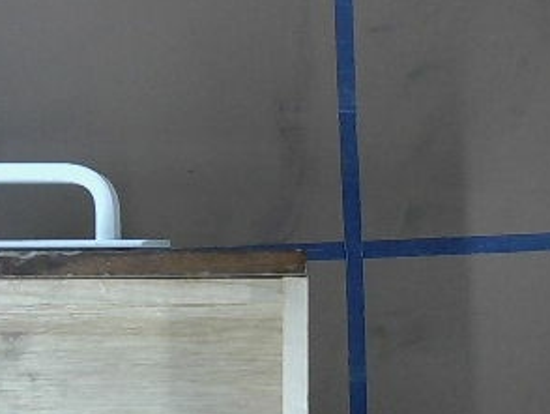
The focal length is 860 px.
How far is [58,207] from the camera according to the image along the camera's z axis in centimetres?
49.4

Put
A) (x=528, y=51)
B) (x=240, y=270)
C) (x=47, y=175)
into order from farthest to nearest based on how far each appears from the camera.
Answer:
1. (x=528, y=51)
2. (x=47, y=175)
3. (x=240, y=270)

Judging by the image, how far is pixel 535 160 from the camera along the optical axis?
478 millimetres

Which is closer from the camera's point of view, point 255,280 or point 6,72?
point 255,280

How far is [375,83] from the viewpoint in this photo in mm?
480

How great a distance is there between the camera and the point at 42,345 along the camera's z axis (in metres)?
0.381

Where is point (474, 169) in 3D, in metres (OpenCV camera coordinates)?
(0.111, -0.021, 0.480)

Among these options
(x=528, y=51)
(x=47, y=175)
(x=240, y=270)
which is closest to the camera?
(x=240, y=270)

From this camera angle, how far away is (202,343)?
1.239 ft

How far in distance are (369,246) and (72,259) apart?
0.695 feet

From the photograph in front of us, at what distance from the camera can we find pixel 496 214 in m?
0.480

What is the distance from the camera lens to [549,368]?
19.03 inches

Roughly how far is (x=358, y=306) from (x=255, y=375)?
0.126 m

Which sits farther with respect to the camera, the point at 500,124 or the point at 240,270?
the point at 500,124

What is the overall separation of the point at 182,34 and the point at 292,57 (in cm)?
6.2

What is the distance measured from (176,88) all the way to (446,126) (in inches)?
5.93

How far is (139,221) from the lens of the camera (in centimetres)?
49.1

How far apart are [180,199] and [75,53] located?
0.322 ft

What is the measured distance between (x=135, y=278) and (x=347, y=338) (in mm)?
200

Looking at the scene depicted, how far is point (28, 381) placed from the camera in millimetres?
381

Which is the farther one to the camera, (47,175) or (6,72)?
(6,72)

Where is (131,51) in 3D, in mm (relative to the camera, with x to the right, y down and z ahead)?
(-79, -85, 487)

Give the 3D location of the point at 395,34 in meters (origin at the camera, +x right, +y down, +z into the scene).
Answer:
(0.066, -0.094, 0.478)
